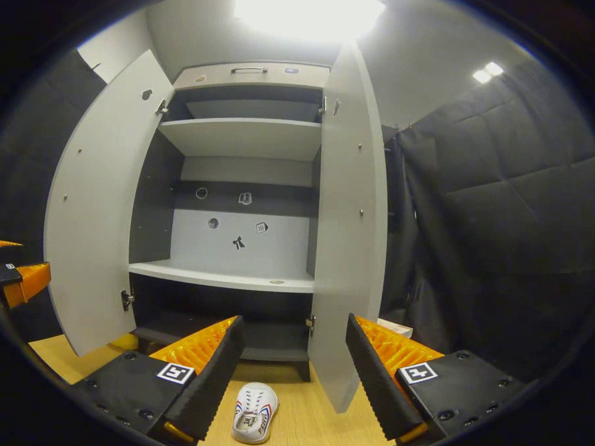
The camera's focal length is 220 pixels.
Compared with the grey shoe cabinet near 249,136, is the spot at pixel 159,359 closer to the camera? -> yep
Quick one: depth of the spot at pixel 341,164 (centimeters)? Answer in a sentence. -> The spot at pixel 341,164 appears at a camera distance of 32.9 cm.
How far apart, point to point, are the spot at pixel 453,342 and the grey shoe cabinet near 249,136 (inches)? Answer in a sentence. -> The grey shoe cabinet near 249,136 lies at a distance from the spot at pixel 453,342 of about 50.7 in.
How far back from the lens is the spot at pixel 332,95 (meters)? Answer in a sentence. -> From the lens, the spot at pixel 332,95 is about 0.409 m away.
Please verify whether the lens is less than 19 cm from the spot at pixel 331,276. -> nope
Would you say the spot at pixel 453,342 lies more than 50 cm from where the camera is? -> yep
